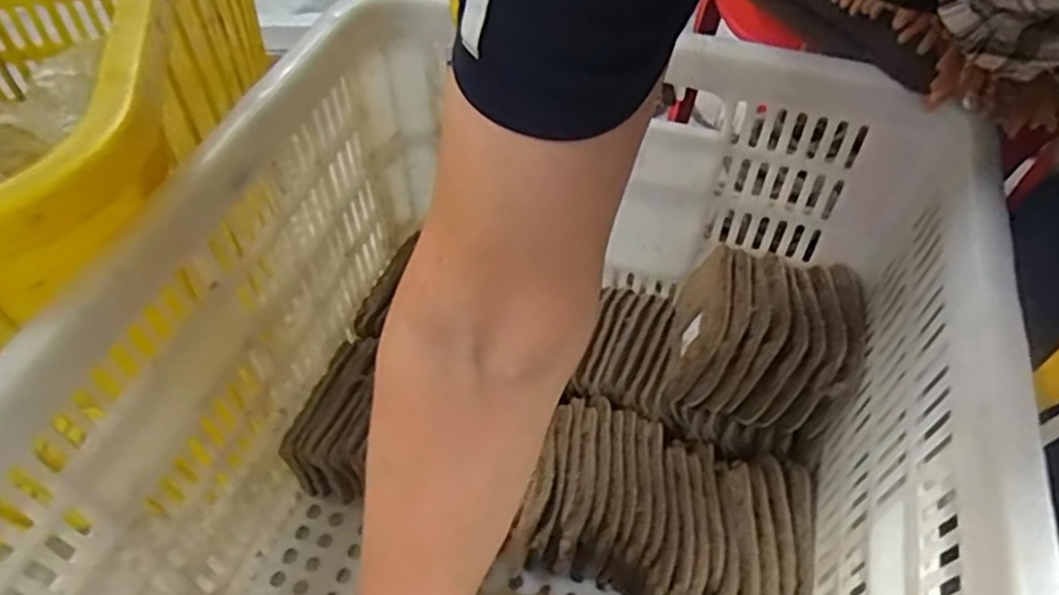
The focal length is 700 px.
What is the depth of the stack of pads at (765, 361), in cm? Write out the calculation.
Edge pixels: (742, 249), (742, 453)
True size ≈ 15.6 cm
Apparent size = 453 - 249 = 204 px
Depth = focal length * true size / apparent size = 700 * 15.6 / 204 = 53.5 cm
